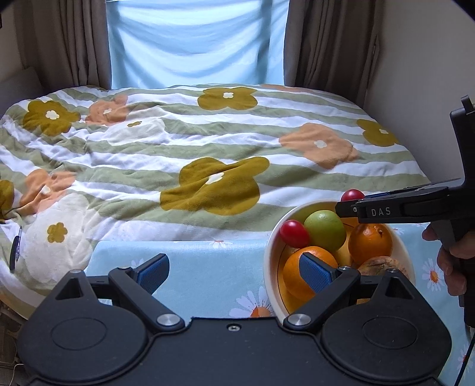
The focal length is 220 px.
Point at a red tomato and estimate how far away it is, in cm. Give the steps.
Position in the image: (292, 232)
Endpoints: (284, 241), (305, 228)
Size in the image = √((305 - 284)² + (241 - 228)²) = 25 px
True size ≈ 2.7 cm
Depth = focal length × true size / size in the image = 220 × 2.7 / 25 = 23.8 cm
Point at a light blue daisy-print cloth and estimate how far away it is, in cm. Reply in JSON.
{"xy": [215, 279], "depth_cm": 24.5}
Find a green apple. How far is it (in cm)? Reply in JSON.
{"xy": [325, 228], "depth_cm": 23.2}
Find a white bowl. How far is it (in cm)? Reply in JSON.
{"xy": [274, 248], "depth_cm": 23.6}
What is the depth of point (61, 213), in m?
0.496
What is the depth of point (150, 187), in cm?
59.6
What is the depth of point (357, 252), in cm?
23.1
